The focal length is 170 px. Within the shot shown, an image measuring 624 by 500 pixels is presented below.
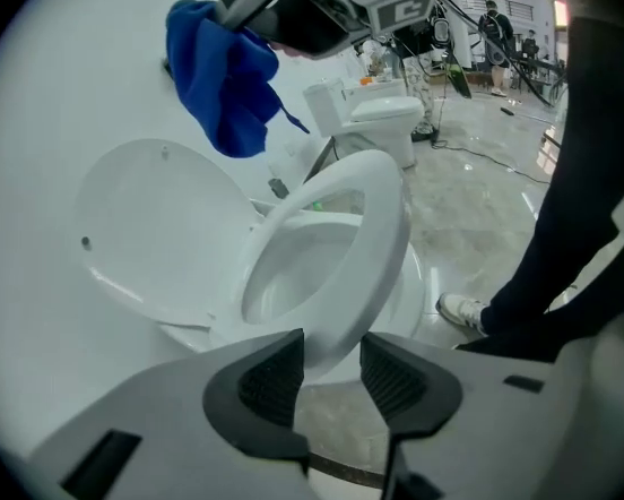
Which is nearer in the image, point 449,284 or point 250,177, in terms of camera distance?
point 449,284

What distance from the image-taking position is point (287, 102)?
1003mm

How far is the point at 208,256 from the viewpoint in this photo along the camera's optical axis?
15.02 inches

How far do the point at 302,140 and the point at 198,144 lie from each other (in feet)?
2.730

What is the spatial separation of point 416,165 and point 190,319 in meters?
1.383

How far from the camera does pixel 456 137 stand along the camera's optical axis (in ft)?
3.210

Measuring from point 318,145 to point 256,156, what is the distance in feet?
2.500

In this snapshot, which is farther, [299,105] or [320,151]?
[320,151]

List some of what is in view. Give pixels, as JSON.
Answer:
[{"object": "cloth", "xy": [224, 79]}]

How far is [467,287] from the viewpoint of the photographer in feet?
1.601

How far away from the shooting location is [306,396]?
54.3 cm

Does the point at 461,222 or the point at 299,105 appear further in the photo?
the point at 299,105

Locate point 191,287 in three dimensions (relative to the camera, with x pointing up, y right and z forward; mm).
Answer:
(-84, -270, 342)

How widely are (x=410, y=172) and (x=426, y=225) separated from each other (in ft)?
1.570

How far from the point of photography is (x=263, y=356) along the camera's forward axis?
0.251 ft

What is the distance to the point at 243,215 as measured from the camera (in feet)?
1.473

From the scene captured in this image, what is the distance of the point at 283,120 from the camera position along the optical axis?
39.21 inches

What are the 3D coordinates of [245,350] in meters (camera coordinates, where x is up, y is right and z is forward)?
(-0.054, -0.036, 0.083)
